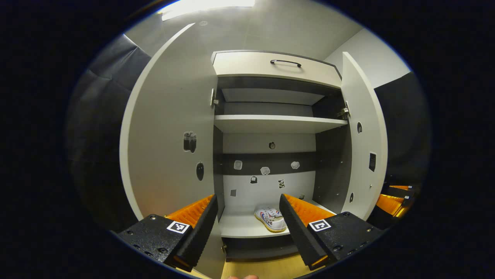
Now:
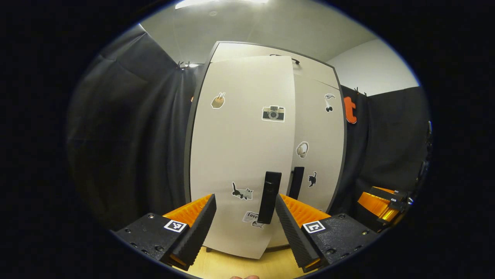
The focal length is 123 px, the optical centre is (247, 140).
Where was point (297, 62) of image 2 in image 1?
[298, 65]
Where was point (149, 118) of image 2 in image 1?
hidden
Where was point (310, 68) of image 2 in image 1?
[312, 70]
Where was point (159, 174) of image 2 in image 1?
hidden
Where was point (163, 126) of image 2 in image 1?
hidden
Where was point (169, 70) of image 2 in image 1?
hidden
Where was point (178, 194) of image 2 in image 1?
hidden
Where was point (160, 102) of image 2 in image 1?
hidden
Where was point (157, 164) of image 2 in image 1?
hidden
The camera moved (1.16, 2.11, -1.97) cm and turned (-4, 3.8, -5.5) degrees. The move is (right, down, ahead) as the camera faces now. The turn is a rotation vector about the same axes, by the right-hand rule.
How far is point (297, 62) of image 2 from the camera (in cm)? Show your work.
In image 1: (298, 65)
Lens distortion: too large to triangulate
Estimated depth ≈ 35.5 cm
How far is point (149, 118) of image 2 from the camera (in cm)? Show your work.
In image 1: hidden, so can't triangulate
Estimated depth ≈ 55.3 cm
